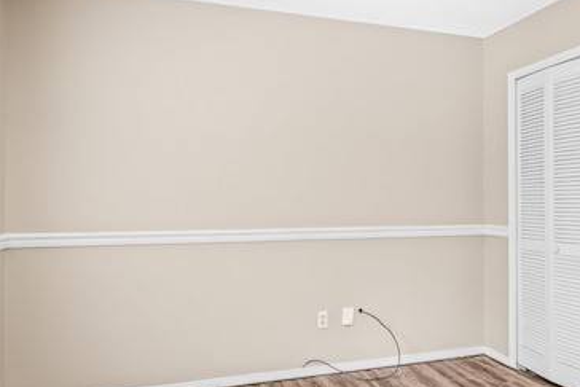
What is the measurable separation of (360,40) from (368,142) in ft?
2.37

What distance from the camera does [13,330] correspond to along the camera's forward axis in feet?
8.75

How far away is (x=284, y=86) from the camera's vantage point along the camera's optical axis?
3.15m

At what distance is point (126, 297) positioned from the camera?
283 cm

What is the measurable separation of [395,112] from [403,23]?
0.63m

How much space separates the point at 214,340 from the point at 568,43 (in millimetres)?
2870

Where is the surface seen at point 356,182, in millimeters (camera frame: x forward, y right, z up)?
(3309, 472, 78)

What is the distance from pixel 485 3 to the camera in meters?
3.01

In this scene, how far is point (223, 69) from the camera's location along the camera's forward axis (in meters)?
3.02

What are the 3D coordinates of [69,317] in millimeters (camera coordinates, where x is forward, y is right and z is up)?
(2743, -1269, -718)

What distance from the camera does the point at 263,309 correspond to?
3078 millimetres

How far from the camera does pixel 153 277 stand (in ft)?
9.46

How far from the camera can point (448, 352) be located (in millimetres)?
3480

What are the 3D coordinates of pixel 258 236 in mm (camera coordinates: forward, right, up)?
(3065, -197, -281)

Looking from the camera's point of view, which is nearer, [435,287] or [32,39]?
[32,39]

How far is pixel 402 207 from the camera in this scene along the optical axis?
3.41 meters

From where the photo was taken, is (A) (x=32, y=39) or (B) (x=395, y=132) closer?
(A) (x=32, y=39)

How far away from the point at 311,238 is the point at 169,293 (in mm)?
978

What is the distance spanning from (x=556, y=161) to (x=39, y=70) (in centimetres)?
318

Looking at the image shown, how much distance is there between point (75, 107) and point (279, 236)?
145cm
